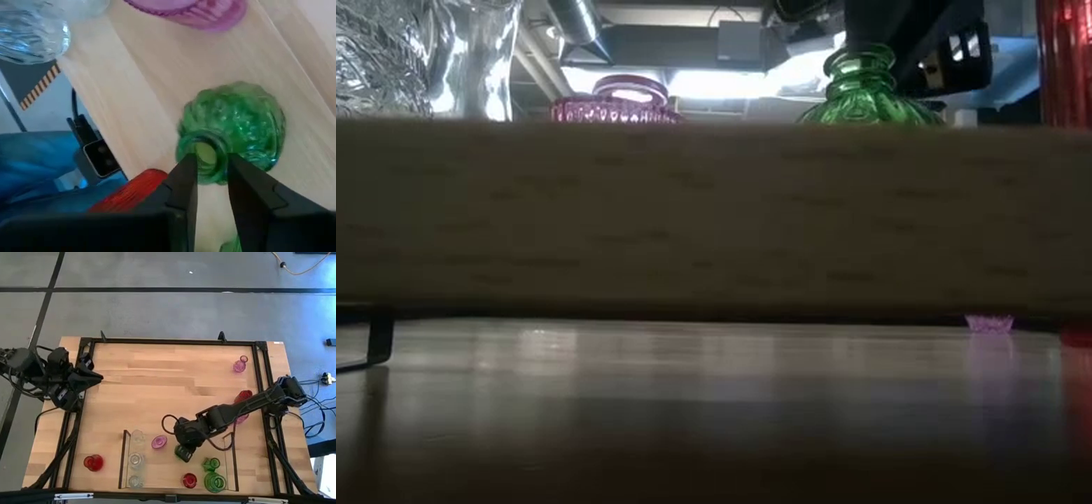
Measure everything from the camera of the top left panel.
Shift the hand to face the pink vase near x=191, y=10: how much over and up or down?
Answer:
0.9 cm left / 7.1 cm up
What is the distance between the camera and the pink vase near x=191, y=10?
Answer:
About 12.1 cm
